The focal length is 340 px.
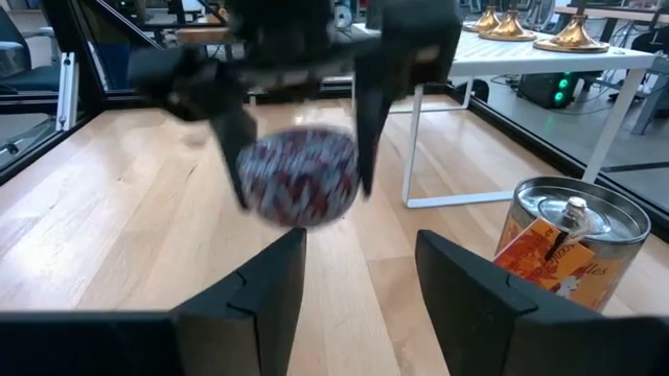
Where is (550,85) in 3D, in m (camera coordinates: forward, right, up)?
(3.216, 2.089, 0.984)

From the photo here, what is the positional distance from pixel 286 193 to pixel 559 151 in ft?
1.436

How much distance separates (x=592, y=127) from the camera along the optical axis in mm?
2837

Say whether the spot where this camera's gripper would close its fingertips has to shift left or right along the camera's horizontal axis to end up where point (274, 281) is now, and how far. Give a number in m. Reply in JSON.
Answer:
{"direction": "left", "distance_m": 0.023}

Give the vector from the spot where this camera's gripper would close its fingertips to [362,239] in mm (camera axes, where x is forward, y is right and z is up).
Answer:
(216, 18, -31)

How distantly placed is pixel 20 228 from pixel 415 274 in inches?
15.57

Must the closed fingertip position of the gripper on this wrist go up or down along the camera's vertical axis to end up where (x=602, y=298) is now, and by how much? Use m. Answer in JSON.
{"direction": "down", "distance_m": 0.051}

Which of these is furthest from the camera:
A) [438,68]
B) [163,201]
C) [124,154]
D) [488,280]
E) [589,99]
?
[589,99]

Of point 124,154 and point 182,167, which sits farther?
point 124,154

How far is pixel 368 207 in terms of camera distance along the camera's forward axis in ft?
1.219

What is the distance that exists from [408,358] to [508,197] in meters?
0.243

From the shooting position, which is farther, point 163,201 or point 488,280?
point 163,201

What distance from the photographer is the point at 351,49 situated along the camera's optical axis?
7.73 inches

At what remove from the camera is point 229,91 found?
0.640ft

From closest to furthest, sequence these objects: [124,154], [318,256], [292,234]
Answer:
[292,234] < [318,256] < [124,154]

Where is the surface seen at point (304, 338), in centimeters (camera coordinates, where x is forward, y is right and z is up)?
(23.5, -1.9, -10.5)

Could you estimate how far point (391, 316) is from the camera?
250mm

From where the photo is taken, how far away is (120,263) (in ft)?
0.983

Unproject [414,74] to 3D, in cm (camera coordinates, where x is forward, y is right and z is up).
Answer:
(18.9, 4.6, 6.3)

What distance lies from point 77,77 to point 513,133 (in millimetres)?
763

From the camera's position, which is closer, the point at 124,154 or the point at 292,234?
the point at 292,234

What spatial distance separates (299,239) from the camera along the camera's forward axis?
95 millimetres

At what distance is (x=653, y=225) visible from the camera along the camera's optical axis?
328 millimetres

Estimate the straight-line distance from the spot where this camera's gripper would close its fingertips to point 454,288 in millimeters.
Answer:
35

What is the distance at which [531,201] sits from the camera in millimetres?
227

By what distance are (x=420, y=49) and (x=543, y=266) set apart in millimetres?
147

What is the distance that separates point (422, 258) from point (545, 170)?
42.8 centimetres
